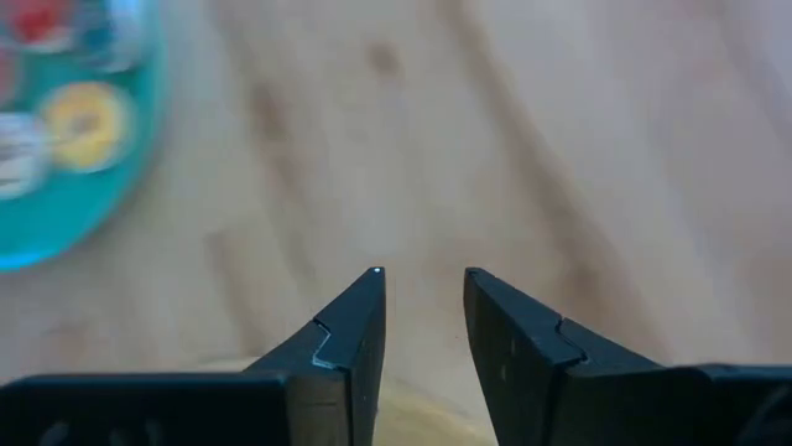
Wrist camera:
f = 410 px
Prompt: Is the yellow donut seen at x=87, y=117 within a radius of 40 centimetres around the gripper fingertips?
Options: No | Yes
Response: Yes

